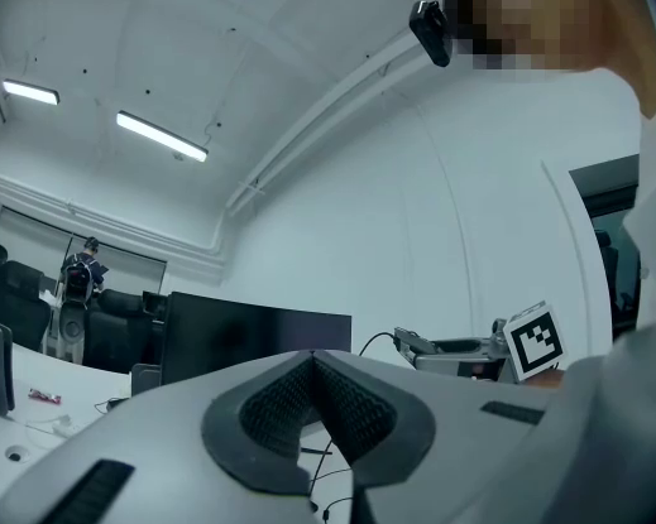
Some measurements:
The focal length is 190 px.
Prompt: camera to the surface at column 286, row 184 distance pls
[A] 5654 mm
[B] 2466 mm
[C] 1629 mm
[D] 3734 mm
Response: [B]

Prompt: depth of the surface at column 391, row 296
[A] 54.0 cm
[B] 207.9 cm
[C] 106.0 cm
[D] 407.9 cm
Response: [C]

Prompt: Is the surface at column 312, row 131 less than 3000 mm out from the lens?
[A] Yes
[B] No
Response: [A]

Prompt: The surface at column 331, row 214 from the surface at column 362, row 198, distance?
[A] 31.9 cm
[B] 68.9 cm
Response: [A]

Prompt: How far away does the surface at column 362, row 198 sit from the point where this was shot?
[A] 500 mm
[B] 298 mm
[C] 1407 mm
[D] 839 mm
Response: [C]

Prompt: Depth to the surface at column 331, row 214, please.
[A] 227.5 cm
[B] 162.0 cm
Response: [B]

